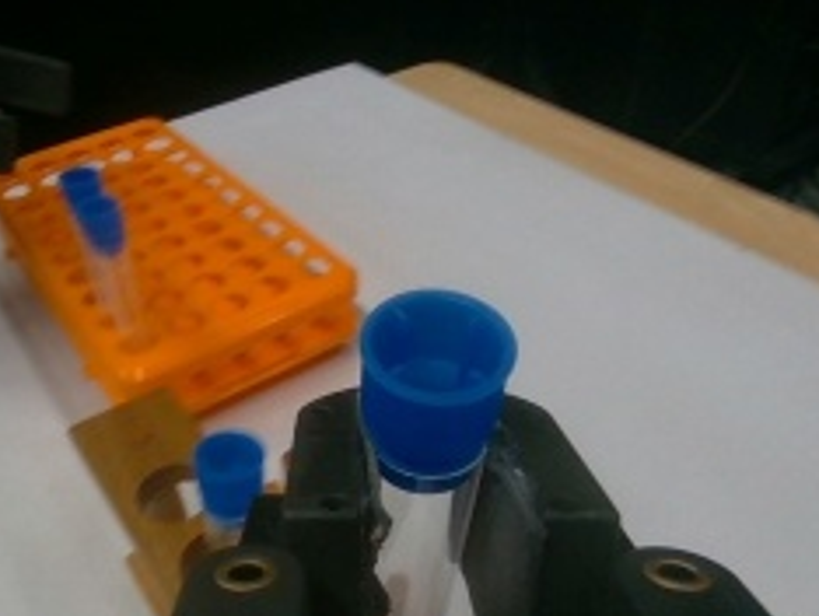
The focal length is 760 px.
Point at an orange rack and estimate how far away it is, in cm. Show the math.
Pixel: (246, 285)
Edge pixels: (54, 314), (270, 206)
Span in the image = √((270 - 54)² + (314 - 206)²) = 241 px
Real span ≈ 12.4 cm
Distance = focal length × real span / span in the image = 760 × 12.4 / 241 = 39.1 cm
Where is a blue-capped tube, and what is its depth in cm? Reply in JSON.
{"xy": [439, 344], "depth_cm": 7.5}
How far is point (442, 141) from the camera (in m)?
0.56
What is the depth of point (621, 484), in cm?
31.6
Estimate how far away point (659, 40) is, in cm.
145.0
